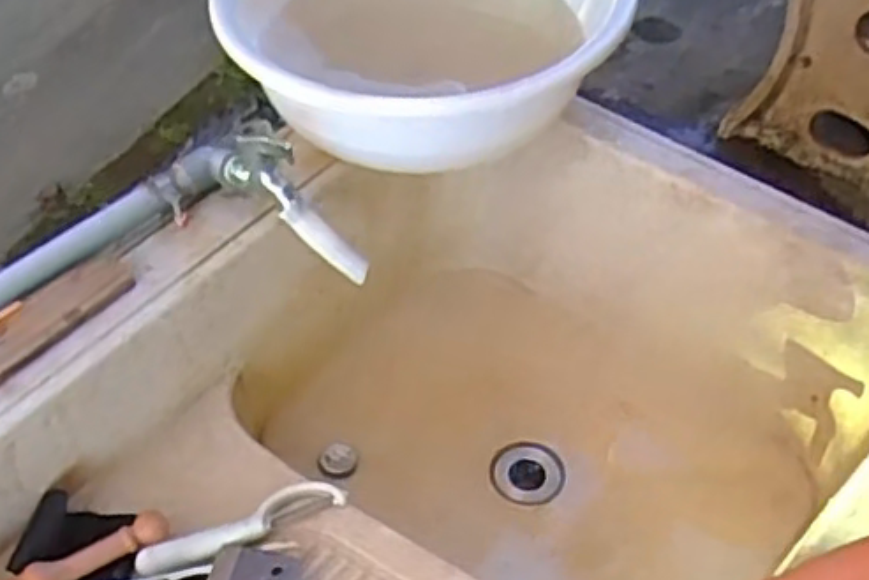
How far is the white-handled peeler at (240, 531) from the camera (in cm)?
74.5
